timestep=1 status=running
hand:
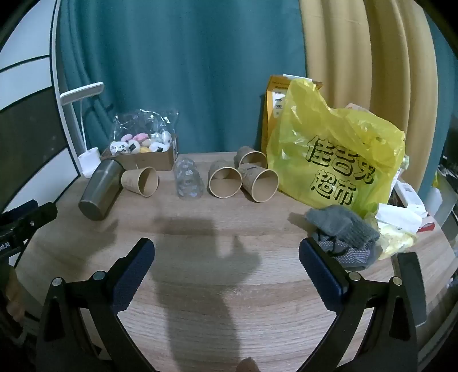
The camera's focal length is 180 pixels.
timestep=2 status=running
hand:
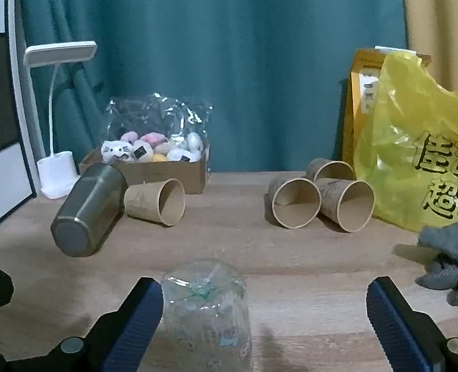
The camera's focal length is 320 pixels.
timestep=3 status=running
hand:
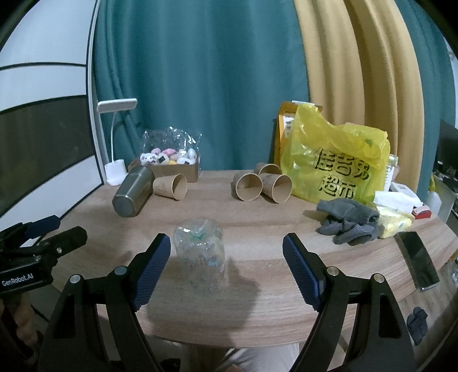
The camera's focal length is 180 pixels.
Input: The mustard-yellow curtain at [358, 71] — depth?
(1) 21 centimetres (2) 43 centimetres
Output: 2
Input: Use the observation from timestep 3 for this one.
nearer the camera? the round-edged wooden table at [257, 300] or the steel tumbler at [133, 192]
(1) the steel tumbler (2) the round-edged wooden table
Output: 2
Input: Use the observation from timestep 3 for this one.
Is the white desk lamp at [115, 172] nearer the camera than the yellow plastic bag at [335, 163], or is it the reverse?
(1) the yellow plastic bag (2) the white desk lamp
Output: 1
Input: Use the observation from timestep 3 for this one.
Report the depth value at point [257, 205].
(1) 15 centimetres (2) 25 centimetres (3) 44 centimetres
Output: 3
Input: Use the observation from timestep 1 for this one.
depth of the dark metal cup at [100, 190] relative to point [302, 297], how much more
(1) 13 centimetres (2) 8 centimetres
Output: 1
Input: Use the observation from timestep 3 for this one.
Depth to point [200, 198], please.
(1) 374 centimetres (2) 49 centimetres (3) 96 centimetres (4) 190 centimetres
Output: 2
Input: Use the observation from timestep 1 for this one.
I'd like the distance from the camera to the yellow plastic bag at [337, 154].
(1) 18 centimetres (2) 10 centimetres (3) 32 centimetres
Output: 3
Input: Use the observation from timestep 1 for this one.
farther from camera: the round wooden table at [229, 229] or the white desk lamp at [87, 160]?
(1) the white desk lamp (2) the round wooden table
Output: 1
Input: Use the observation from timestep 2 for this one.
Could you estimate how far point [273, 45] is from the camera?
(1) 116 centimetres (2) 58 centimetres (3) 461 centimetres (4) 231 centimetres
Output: 2
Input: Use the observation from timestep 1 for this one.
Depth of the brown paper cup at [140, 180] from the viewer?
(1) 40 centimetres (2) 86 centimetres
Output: 1
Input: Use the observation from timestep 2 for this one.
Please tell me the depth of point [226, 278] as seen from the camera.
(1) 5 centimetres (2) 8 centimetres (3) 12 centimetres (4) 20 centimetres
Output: 4
